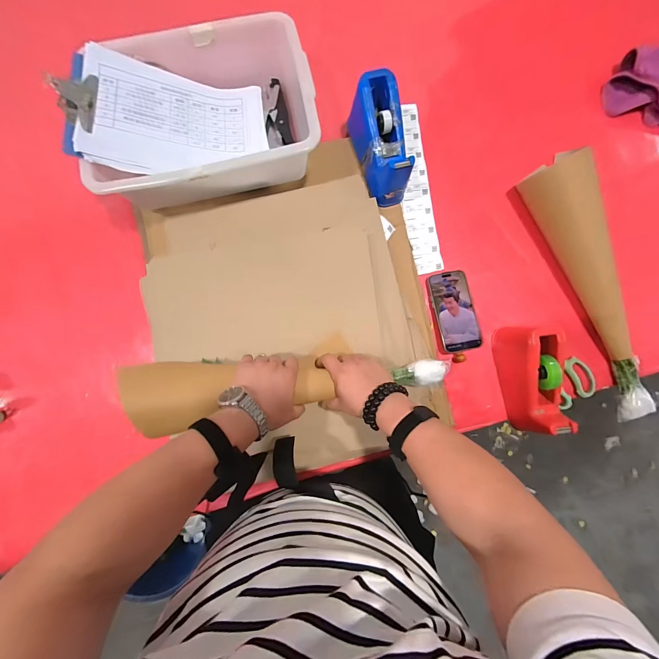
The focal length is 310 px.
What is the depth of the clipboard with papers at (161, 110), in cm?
55.9
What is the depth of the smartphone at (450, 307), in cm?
62.5
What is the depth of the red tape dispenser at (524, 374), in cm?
58.0
